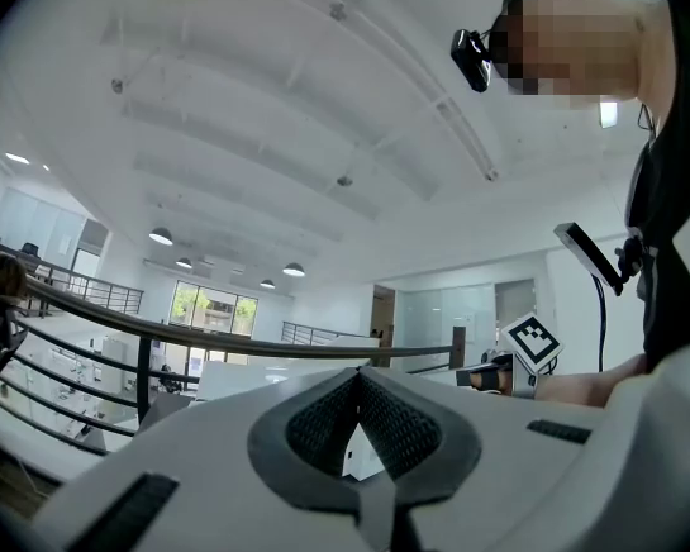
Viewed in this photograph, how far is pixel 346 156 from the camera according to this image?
279.9cm

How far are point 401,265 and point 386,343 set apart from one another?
158.8 cm

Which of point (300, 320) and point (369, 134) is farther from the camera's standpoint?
point (300, 320)

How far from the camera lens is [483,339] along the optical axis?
3548 mm

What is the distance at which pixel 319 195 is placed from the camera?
151.81 inches

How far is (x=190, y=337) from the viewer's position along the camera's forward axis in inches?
33.03

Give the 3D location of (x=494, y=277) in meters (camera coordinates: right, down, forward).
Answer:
(3.288, 0.057, 3.548)

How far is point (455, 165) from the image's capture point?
244.3 centimetres

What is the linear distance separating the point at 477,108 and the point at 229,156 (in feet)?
12.72

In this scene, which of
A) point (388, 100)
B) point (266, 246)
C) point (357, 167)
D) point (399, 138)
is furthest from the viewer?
point (266, 246)

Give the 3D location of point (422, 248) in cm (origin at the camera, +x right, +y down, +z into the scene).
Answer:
(134.5, -47.6, 316.8)

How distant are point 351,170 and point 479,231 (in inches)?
91.59

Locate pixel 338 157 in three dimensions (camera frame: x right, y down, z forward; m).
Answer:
(-0.124, -1.946, 2.850)

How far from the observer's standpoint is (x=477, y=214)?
2.46 m

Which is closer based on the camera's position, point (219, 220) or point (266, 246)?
point (219, 220)

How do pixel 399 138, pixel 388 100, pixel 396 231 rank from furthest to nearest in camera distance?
1. pixel 396 231
2. pixel 399 138
3. pixel 388 100

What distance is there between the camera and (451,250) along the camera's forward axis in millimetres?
2731

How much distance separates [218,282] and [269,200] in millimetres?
3520

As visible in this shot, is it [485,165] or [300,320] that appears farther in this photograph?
[300,320]

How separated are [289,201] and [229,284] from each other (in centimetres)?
371.1

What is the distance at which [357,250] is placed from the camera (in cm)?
458.2

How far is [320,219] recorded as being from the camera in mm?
4722

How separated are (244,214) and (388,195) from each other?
11.546 ft
